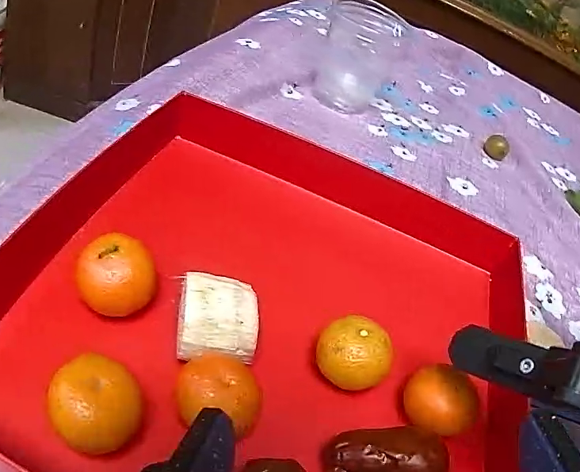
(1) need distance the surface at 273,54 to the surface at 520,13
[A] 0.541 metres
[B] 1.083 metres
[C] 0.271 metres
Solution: B
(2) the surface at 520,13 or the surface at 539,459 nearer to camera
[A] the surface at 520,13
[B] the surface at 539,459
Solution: B
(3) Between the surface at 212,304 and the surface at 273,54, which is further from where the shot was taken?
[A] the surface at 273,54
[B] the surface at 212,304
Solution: A
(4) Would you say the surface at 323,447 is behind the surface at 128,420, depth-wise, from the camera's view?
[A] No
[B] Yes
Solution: B
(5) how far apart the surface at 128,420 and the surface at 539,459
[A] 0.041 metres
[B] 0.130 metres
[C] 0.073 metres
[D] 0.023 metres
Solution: B
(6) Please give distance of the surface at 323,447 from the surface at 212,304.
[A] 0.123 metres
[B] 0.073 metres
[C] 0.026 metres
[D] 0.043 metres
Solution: B
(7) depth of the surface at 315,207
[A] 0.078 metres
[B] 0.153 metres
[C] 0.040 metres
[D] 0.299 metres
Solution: D
